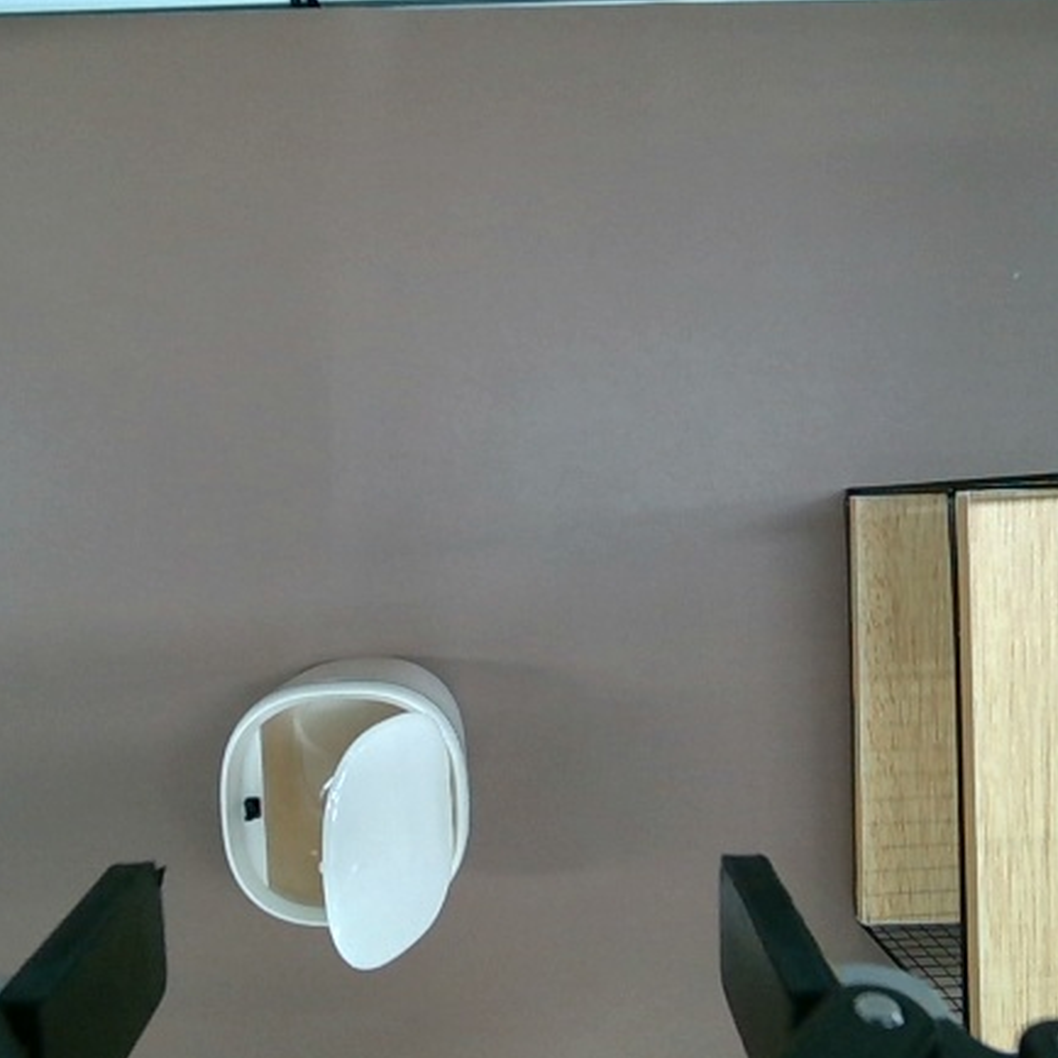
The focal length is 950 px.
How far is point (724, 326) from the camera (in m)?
0.631
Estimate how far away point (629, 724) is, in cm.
63.7
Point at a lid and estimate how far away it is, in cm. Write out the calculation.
Position in the image: (387, 863)
Edge pixels: (387, 722), (387, 961)
Size in the image = 961 − 722 = 239 px
Real size ≈ 11.4 cm
Depth = focal length × real size ÷ size in the image = 950 × 11.4 ÷ 239 = 45.3 cm
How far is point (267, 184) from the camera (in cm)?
62.6
